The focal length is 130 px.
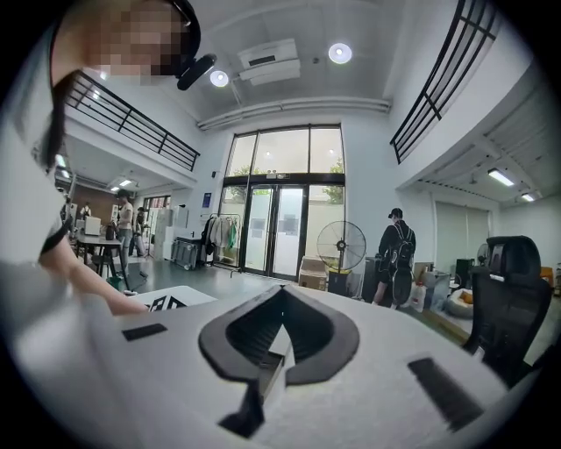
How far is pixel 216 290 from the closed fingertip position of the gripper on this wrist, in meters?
2.55

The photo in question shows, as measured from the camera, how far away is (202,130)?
4.05m

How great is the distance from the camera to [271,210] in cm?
346.0

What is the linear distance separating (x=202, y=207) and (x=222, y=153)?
72.52 inches

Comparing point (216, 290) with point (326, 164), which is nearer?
point (216, 290)

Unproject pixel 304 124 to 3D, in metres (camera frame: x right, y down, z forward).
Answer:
(0.698, -2.977, 3.533)

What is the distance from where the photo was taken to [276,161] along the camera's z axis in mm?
3612

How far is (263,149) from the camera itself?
3.80m

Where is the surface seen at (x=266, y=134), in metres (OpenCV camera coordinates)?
(-0.494, -2.815, 3.883)

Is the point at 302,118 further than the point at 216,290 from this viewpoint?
Yes

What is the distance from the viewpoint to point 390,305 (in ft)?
4.71

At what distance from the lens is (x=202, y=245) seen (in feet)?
10.84

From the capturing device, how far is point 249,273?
3339 millimetres

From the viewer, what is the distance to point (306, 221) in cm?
319.4

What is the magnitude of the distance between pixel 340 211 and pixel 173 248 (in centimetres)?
465.7

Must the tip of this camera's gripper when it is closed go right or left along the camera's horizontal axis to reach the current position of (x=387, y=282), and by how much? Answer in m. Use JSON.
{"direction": "right", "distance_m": 1.472}

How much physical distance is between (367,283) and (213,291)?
8.646 ft

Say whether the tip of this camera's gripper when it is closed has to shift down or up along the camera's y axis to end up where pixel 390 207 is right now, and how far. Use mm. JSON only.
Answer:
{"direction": "up", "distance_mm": 347}

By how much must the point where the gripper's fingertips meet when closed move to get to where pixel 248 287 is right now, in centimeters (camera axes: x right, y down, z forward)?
(-66.3, 128.4, 233.4)

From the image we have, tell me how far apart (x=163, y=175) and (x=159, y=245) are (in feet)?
7.37

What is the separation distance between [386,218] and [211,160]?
524.7 cm

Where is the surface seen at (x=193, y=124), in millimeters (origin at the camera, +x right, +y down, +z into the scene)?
(-3217, -3466, 3643)

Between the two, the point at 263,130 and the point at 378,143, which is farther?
the point at 263,130

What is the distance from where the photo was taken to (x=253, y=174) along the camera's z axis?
12.024ft

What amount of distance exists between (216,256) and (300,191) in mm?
3084
